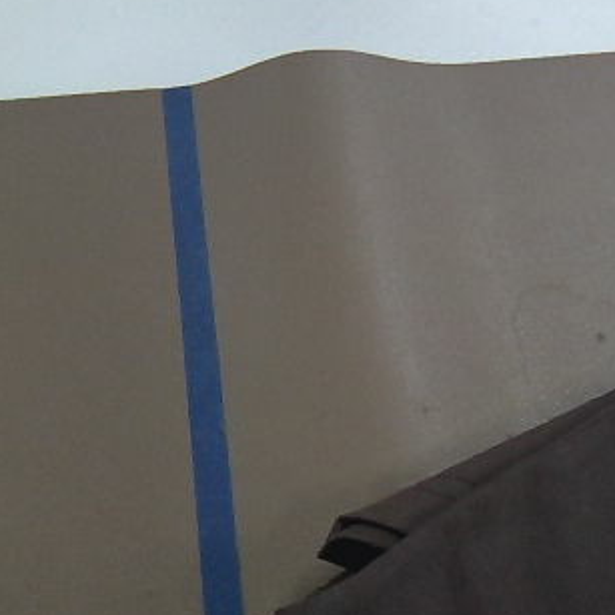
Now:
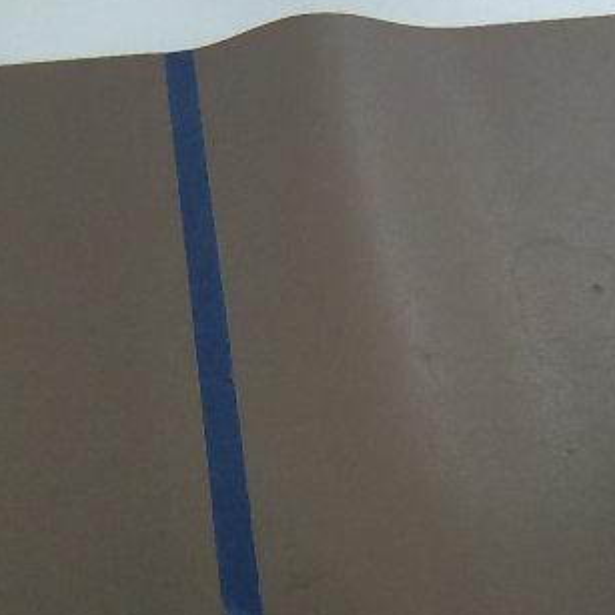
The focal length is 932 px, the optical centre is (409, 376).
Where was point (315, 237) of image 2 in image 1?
[312, 282]
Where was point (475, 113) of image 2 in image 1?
[478, 153]
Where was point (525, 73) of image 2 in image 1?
[530, 112]
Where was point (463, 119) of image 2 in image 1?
[466, 159]
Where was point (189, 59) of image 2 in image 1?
[187, 95]
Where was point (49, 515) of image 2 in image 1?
[33, 573]
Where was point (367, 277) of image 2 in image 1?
[364, 325]
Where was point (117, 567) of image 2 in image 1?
out of view
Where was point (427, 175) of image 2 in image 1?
[428, 218]
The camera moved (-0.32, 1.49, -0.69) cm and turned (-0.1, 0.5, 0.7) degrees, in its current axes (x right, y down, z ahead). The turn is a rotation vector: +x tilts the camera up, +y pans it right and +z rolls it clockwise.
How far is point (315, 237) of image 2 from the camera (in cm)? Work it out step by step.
In image 1: (312, 282)
Lens distortion: small
With the camera's turn undone = (312, 282) rotated by (0.1, -0.5, -0.7) degrees = (303, 282)
Shift in y = 282 - 237 = 45 px
Pixels from centre = 282 - 376 = -94 px
Depth = (focal length · move down - pixels from centre · move ahead) / shift = (932 · 1.49 - (-94) · (-0.69)) / 45 = (1388.68 - 64.86) / 45 = 1323.82 / 45 = 29.4 cm
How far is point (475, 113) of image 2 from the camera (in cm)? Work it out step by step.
In image 1: (478, 153)
Lens distortion: small
With the camera's turn undone = (478, 153) rotated by (0.1, -0.5, -0.7) degrees = (467, 151)
Shift in y = 151 - 113 = 38 px
Pixels from centre = 151 - 376 = -225 px
Depth = (focal length · move down - pixels from centre · move ahead) / shift = (932 · 1.49 - (-225) · (-0.69)) / 38 = (1388.68 - 155.25) / 38 = 1233.43 / 38 = 32.5 cm
